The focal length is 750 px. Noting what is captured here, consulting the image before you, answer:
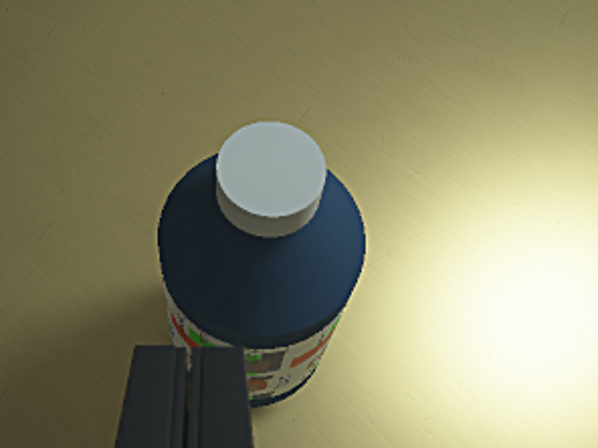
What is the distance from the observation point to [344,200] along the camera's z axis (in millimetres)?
243

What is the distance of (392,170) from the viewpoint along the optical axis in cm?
37.6

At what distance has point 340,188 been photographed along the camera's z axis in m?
0.247

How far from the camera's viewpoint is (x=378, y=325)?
1.118ft

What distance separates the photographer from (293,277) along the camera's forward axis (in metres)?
0.222

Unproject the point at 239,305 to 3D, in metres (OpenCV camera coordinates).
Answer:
(-0.018, 0.024, 0.225)

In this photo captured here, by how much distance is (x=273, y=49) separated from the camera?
1.319 feet

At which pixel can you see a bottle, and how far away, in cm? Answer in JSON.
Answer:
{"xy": [261, 255], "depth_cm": 21.6}

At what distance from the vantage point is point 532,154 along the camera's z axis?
1.276 ft

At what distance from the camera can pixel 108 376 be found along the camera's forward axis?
1.041ft

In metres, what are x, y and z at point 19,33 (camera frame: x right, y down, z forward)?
(-0.152, -0.104, 0.390)
